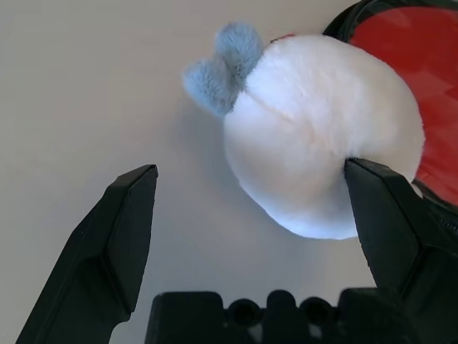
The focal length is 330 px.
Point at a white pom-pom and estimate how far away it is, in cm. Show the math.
Position in the image: (327, 155)
Endpoints: (239, 184), (368, 54)
Size in pixels = √((368 − 239)² + (184 − 54)²) = 183 px
Actual size ≈ 6.9 cm
Distance from the camera = focal length × actual size / size in pixels = 330 × 6.9 / 183 = 12.4 cm
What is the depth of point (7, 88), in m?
0.177
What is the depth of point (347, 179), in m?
0.115
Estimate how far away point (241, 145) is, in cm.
12.5
